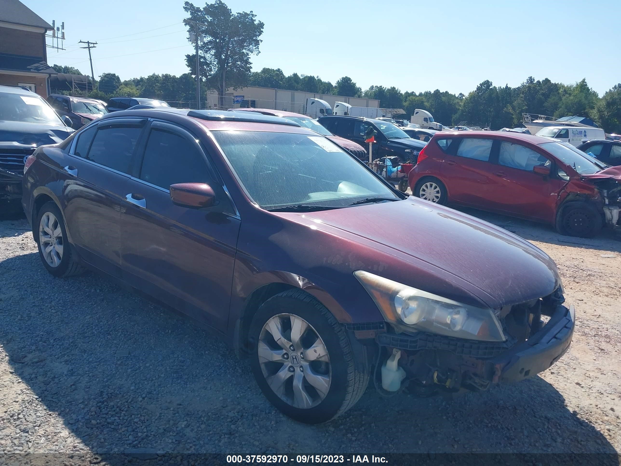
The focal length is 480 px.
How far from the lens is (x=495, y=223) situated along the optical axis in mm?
8938

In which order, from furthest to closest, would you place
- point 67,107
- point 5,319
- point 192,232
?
1. point 67,107
2. point 5,319
3. point 192,232

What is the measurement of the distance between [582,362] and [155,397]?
10.6 ft

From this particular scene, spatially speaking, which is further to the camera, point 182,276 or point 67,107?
point 67,107

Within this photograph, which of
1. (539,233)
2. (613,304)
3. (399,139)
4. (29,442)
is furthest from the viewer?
(399,139)

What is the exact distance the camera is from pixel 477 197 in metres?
9.07

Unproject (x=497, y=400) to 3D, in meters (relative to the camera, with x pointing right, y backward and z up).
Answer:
(1.25, -3.21, -1.12)

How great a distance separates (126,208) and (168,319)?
1038 millimetres

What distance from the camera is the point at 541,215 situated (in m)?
8.41

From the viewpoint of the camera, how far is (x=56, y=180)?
183 inches

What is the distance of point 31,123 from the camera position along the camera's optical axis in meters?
8.20

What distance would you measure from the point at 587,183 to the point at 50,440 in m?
8.22

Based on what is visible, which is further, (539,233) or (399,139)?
(399,139)

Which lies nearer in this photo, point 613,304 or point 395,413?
point 395,413

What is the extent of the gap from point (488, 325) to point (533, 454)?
86 centimetres

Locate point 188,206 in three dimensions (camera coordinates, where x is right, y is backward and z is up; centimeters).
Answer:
(-81, -318, 18)

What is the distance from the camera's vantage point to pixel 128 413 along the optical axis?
2.88m

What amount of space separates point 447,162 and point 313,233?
23.8ft

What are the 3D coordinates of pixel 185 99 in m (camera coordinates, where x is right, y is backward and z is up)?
(-20.25, -78.31, 21.70)

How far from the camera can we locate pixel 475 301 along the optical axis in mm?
2486

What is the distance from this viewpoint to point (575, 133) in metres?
23.8

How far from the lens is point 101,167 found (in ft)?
13.9

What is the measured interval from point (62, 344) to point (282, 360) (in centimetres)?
190
